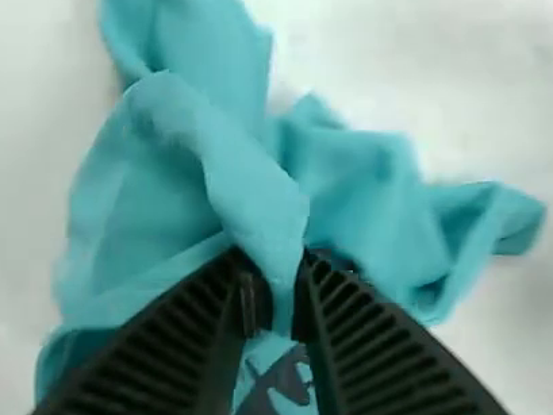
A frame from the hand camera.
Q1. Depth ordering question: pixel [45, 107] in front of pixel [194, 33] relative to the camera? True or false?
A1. false

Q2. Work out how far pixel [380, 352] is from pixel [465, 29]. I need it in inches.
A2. approximately 7.0 inches

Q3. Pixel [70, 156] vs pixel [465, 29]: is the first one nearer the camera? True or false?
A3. false

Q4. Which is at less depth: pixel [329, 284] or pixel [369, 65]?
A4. pixel [329, 284]

